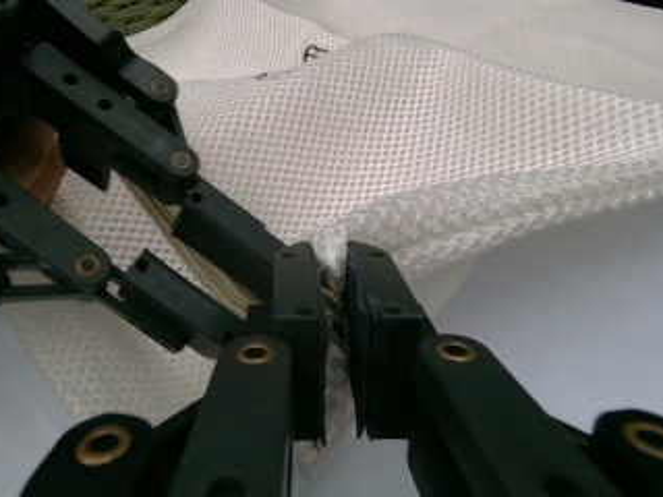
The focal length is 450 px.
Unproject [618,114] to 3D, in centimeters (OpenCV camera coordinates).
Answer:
(12.4, -5.8, 20.6)

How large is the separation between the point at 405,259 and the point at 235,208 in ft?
0.20

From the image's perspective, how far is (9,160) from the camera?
0.15 meters

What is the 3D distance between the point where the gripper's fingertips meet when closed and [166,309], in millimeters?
52

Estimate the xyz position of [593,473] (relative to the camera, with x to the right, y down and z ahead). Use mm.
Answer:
(28, 24, 51)

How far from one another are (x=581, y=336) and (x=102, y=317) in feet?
0.64

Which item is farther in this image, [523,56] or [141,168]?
[523,56]

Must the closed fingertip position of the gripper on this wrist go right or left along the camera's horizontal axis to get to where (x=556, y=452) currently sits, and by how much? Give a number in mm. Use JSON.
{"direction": "right", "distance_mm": 27}

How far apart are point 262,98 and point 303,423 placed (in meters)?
0.18

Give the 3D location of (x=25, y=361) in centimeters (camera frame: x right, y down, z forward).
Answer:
(-13.0, 4.8, 17.9)

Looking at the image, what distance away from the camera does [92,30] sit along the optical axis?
14.2 centimetres

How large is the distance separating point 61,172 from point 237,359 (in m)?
0.15

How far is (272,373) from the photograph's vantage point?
6.6 cm

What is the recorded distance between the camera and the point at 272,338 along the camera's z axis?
7.4cm

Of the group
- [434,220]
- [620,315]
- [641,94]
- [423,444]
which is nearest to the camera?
[423,444]

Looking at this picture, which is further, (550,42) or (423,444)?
(550,42)

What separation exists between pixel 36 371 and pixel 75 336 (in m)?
0.02

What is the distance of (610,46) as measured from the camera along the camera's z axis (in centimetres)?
34.5

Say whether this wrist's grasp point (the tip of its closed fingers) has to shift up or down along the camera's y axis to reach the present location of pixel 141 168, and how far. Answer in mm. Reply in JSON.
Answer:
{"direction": "up", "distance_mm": 36}

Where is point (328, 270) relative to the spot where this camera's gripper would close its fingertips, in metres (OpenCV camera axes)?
(0.000, -0.003, 0.004)

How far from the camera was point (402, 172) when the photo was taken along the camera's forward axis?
230mm

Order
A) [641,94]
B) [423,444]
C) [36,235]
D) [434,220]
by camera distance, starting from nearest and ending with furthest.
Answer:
1. [423,444]
2. [36,235]
3. [434,220]
4. [641,94]

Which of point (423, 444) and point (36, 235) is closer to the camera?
point (423, 444)

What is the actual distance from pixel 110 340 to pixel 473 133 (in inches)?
7.70

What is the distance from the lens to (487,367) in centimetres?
6.9

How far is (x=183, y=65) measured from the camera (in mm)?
336

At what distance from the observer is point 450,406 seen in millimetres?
62
